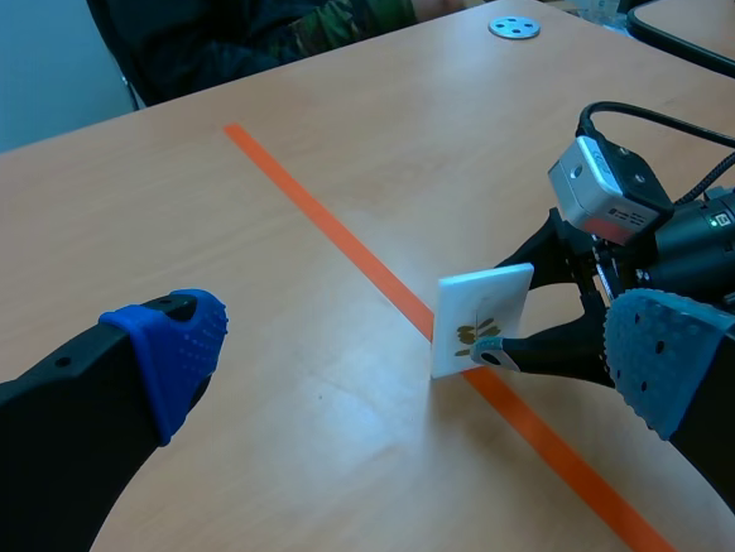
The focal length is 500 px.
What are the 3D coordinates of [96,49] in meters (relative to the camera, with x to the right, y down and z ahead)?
(-0.512, -0.428, 0.951)

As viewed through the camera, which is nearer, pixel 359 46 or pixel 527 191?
pixel 527 191

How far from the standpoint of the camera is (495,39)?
0.707 m

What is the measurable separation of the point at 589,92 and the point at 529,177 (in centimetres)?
20.3

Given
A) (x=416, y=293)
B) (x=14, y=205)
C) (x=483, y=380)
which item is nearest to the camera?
(x=483, y=380)

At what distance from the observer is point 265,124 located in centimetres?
55.3

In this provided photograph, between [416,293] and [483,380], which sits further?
[416,293]

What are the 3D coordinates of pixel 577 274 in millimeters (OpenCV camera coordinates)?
(127, -1, 297)

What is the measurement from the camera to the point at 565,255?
0.309 m

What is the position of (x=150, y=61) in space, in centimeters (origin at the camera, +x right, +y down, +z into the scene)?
(-32.9, -32.7, 76.5)

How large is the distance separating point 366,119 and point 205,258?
0.827 feet

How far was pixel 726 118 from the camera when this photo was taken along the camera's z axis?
57.3 centimetres

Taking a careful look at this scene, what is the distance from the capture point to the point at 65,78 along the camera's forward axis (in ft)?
3.127

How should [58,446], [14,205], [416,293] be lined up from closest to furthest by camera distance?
[58,446]
[416,293]
[14,205]

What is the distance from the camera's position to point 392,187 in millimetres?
478

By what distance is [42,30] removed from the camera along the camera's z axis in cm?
88.7

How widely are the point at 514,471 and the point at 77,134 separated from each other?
0.550 m

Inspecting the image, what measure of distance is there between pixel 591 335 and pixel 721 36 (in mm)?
734

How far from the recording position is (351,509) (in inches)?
11.51

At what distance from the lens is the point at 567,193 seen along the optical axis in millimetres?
229

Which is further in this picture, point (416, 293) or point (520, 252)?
point (416, 293)

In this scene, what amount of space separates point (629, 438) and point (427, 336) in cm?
15.1

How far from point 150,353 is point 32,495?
1.09 inches
